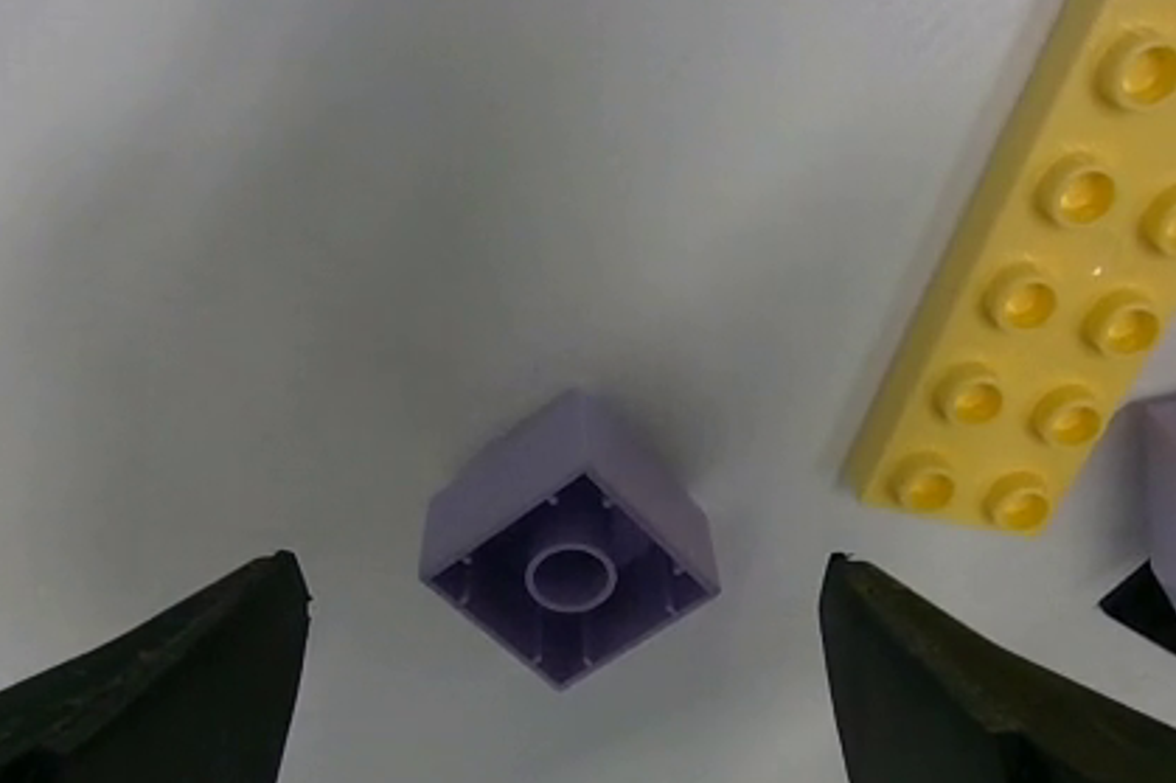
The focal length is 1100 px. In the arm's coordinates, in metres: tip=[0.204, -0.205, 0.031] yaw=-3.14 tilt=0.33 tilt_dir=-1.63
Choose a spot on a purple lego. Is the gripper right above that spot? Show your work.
Purple lego: at (573, 540)
Going straight down, the gripper lands at: (559, 535)
Error right in the picture ≈ 0.002 m
Error up in the picture ≈ 0.000 m
Picture right, in the arm's axes = (cos(yaw), sin(yaw)) = (cos(-3.14), sin(-3.14)) = (-1.000, -0.002)
Picture up, in the arm's axes = (-sin(yaw), cos(yaw)) = (0.002, -1.000)
Move = error right × picture right + error up × picture up = 0.002 × (-1.000, -0.002) + 0.000 × (0.002, -1.000) = (-0.002, 0.000) m
New position = tip + move = (0.204, -0.205) + (-0.002, 0.000) = (0.202, -0.205) m
Length of the move = √((-0.002)² + 0.000²) = 0.002 m
Lined up (within 0.02 m)? 0.002 < 0.02, so yes
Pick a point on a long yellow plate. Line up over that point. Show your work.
Long yellow plate: at (1132, 189)
Going straight down, the gripper lands at: (559, 535)
Error right in the picture ≈ 0.075 m
Error up in the picture ≈ 0.047 m
Picture right, in the arm's axes = (cos(yaw), sin(yaw)) = (cos(-3.14), sin(-3.14)) = (-1.000, -0.002)
Picture up, in the arm's axes = (-sin(yaw), cos(yaw)) = (0.002, -1.000)
Move = error right × picture right + error up × picture up = 0.075 × (-1.000, -0.002) + 0.047 × (0.002, -1.000) = (-0.075, -0.047) m
New position = tip + move = (0.204, -0.205) + (-0.075, -0.047) = (0.129, -0.252) m
Length of the move = √((-0.075)² + (-0.047)²) = 0.089 m
Already lined up (within 0.02 m)? 0.089 ≥ 0.02, so no
